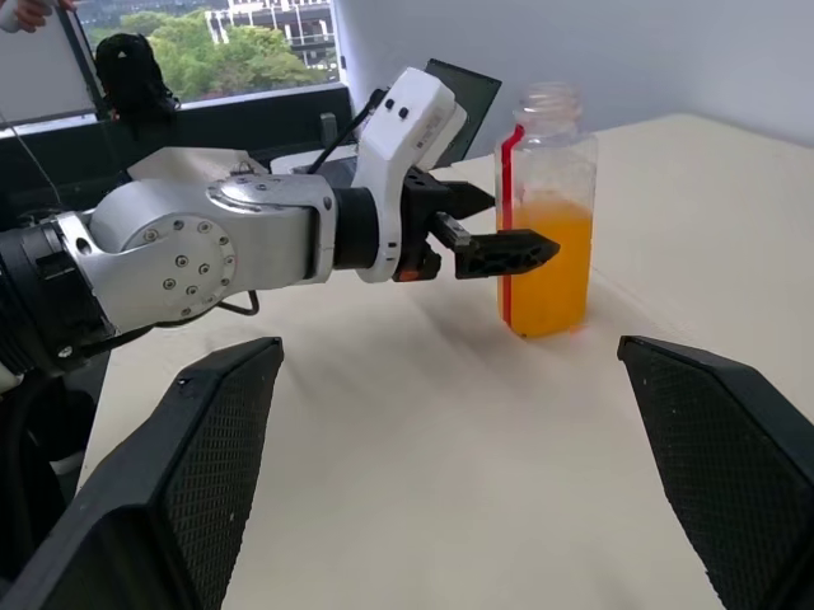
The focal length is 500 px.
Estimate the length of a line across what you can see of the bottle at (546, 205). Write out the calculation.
Actual size ≈ 16.7 cm
Edge pixels: (546, 83), (546, 334)
Size in the image = 334 - 83 = 251 px
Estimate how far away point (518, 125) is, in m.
0.30
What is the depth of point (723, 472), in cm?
7.3
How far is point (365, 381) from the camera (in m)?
0.34
